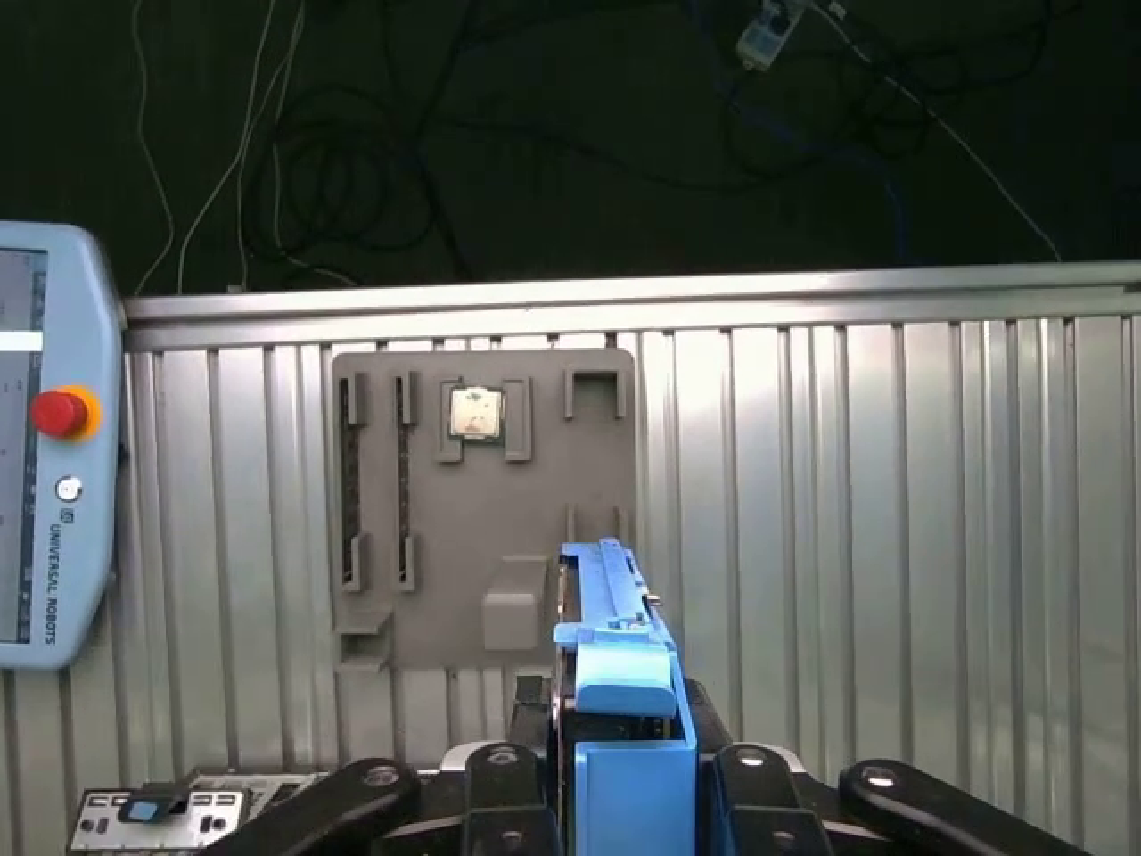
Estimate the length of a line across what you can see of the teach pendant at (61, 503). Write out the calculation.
Real size ≈ 29.1 cm
Opposite edges: (61, 225), (61, 667)
Size in the image = 667 − 225 = 442 px
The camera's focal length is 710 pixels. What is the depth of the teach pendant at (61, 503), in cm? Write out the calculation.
Distance = focal length × real size ÷ size in the image = 710 × 29.1 ÷ 442 = 46.7 cm
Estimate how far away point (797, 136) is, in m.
1.300
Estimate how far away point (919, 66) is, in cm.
129.2
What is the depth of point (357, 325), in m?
0.489
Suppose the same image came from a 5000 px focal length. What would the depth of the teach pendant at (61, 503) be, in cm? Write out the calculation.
Distance = focal length × real size ÷ size in the image = 5000 × 29.1 ÷ 442 = 329.2 cm
